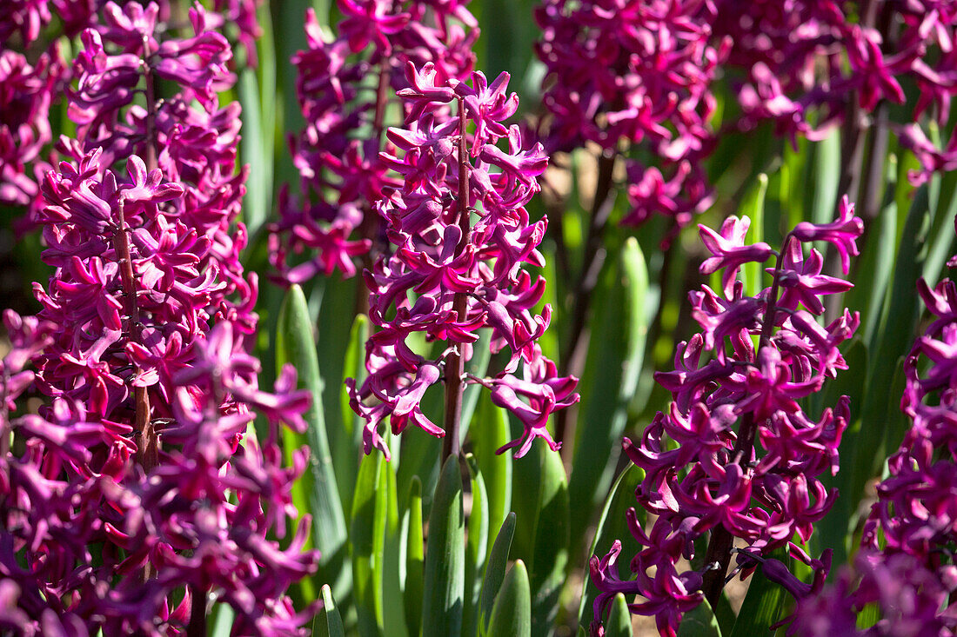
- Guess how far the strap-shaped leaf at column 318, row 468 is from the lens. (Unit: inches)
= 19.0
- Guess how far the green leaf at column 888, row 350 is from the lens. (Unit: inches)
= 20.8
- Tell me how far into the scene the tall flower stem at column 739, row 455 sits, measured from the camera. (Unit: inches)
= 14.4
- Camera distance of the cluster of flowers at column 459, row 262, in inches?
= 15.0
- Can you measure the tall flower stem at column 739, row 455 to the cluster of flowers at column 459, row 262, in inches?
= 3.6
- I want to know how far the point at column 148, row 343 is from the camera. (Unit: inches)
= 14.3
